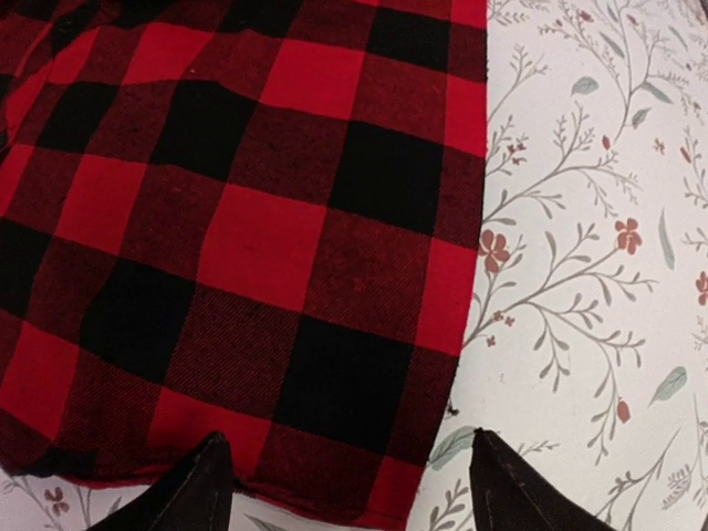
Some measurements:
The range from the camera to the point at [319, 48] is 15.2 centimetres.
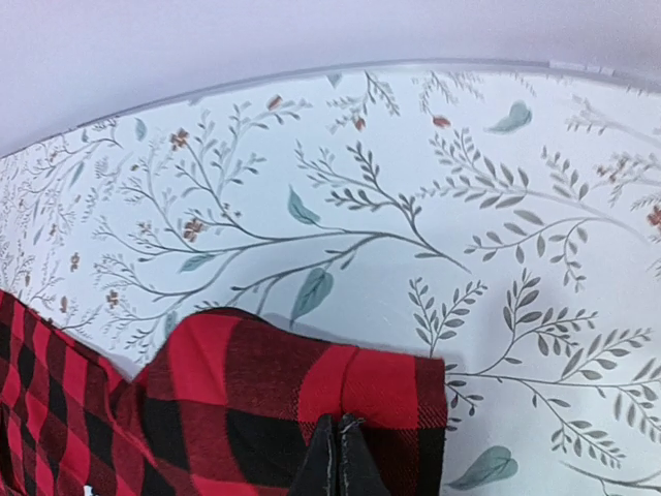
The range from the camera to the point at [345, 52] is 19.6 centimetres.
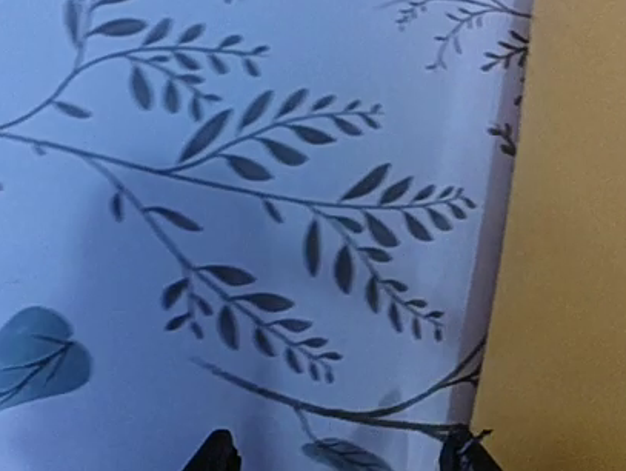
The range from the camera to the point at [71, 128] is 9.4 centimetres.
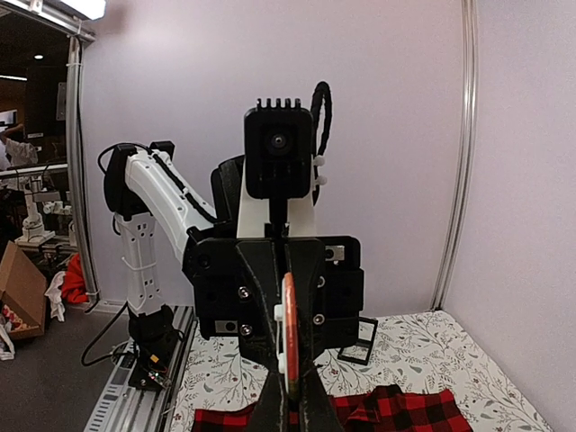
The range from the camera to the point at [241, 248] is 15.3 centimetres.
